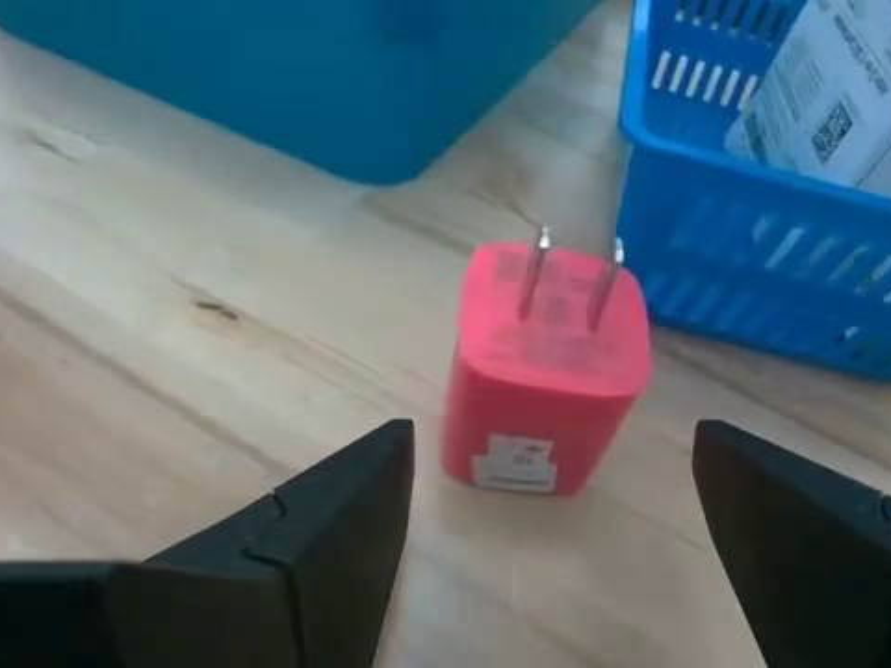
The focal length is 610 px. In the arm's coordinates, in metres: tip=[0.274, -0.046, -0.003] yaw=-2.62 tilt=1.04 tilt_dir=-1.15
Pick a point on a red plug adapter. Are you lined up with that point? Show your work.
Red plug adapter: pixel (542, 368)
Going straight down, the gripper lands at: (558, 442)
Error right in the image ≈ -0.006 m
Error up in the image ≈ 0.005 m
Image right, in the arm's axes = (cos(yaw), sin(yaw)) = (cos(-2.62), sin(-2.62)) = (-0.867, -0.498)
Image up, in the arm's axes = (-sin(yaw), cos(yaw)) = (0.498, -0.867)
Move = error right * image right + error up * image up = -0.006 * (-0.867, -0.498) + 0.005 * (0.498, -0.867) = (0.008, -0.001) m
Target = tip + move = (0.274, -0.046) + (0.008, -0.001) = (0.282, -0.047) m
Length of the move = sqrt(0.008^2 + (-0.001)^2) = 0.008 m
Lined up (within 0.02 m)? 0.008 < 0.02, so yes
